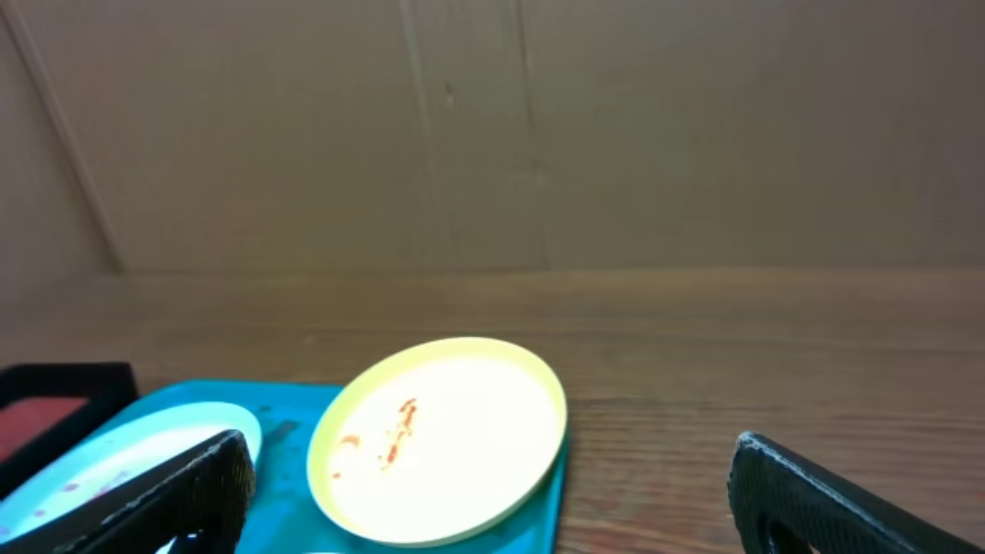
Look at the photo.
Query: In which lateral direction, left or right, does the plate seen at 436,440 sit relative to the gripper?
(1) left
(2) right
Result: 1
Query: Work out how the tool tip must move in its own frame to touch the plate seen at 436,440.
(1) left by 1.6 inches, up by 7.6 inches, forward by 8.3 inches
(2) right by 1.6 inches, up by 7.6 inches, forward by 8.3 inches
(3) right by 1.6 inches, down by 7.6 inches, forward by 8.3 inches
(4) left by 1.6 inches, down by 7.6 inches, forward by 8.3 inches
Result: 4
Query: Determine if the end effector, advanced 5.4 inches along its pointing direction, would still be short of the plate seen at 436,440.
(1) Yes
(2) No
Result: 1
